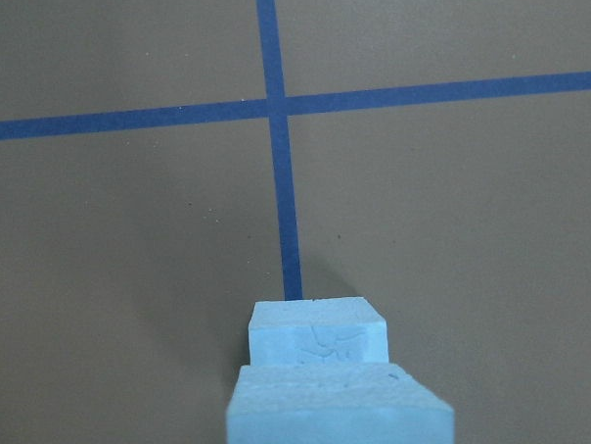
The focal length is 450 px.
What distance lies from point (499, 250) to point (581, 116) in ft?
0.28

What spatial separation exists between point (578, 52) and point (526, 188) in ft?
0.26

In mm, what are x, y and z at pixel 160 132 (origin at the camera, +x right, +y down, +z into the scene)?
(-71, -47, 241)

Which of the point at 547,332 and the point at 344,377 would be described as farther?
the point at 547,332

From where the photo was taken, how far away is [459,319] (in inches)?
9.71

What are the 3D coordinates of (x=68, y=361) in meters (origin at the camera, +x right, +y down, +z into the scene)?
(-0.122, 0.075, 0.243)

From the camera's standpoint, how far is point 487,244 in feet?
0.81

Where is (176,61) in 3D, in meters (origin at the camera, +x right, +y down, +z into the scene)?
(-0.063, -0.085, 0.240)

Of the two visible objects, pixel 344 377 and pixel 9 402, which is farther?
pixel 9 402

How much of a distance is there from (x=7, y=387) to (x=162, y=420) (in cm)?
8.6

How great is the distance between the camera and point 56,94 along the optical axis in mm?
240

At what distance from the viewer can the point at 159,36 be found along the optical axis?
240mm

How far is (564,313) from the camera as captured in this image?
9.74 inches

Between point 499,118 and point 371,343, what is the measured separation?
143mm

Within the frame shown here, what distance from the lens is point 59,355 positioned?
243 millimetres

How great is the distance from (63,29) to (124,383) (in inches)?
7.50

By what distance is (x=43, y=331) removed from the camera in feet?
0.80

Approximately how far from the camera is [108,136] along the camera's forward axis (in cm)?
24.1

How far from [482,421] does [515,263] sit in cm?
8.9

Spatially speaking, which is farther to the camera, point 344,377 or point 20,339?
point 20,339

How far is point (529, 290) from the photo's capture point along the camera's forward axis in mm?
247
